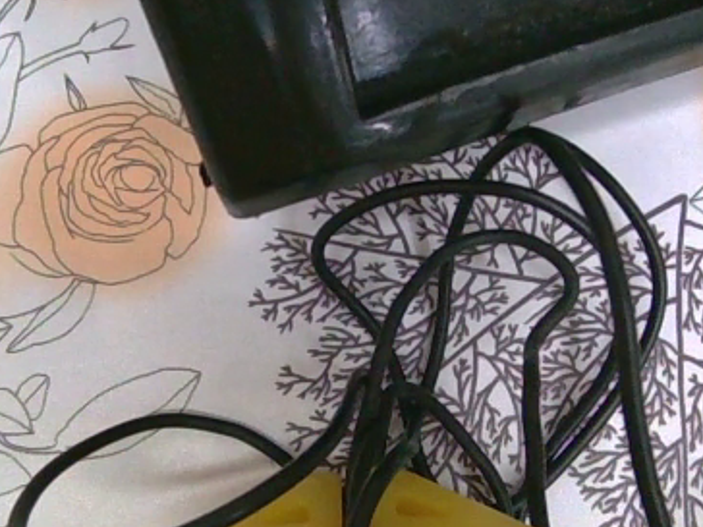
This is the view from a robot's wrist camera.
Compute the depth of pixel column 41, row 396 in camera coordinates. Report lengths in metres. 0.099 m.
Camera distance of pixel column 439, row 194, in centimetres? 10.5 cm.
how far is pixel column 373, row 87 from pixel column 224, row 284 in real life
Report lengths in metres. 0.042 m.
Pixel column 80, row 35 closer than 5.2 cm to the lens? No.
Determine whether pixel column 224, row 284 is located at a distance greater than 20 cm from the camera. No.
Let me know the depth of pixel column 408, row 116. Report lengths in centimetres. 7.2 cm.
